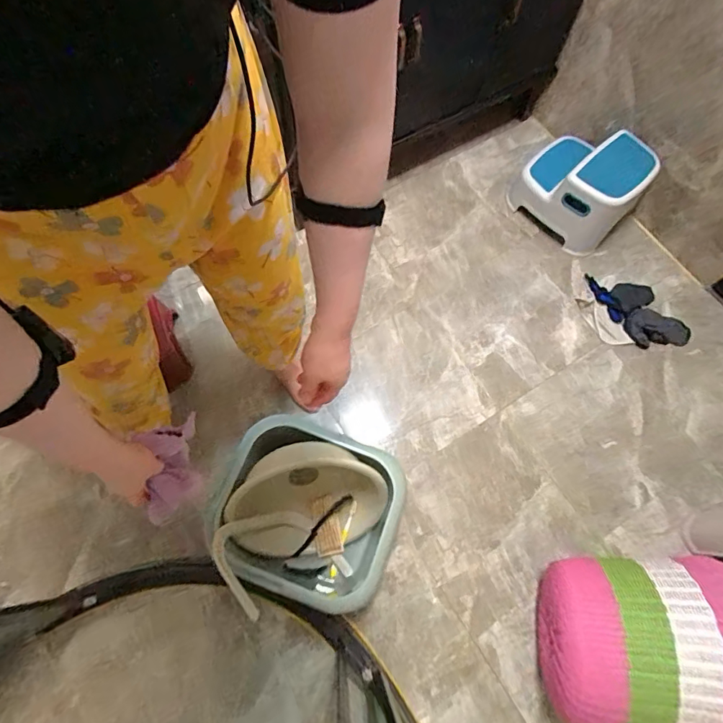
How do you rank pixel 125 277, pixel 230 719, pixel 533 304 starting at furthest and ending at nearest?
1. pixel 533 304
2. pixel 230 719
3. pixel 125 277

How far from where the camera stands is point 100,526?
115.1 cm

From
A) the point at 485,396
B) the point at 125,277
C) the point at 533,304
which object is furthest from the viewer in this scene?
the point at 533,304

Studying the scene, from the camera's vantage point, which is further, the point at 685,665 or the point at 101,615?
the point at 101,615

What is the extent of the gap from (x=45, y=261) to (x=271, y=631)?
0.94 meters

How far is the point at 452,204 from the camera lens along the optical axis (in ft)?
5.23

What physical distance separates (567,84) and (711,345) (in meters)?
0.95

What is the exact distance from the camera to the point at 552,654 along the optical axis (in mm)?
917

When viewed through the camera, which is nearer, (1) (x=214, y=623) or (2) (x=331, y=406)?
(1) (x=214, y=623)

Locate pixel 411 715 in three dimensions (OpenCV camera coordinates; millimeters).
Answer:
(112, 792, 1047)

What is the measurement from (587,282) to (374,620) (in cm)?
115.0

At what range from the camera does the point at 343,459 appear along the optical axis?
1011 millimetres

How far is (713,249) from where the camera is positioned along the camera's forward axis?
57.29 inches

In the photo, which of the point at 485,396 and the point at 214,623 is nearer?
the point at 214,623

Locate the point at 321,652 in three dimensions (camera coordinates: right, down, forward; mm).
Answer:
(-92, 670, 1078)

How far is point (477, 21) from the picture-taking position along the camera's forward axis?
5.018 feet

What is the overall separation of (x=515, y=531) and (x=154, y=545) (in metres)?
0.89

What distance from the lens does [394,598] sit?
112.5 centimetres

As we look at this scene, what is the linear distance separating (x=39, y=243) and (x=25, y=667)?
1049mm

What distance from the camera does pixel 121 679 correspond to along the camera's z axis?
104.2 centimetres

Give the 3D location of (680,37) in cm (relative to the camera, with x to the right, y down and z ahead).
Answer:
(83.3, -84.4, 121.9)

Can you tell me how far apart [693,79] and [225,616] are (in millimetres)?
1808

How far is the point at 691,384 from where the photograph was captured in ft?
4.45
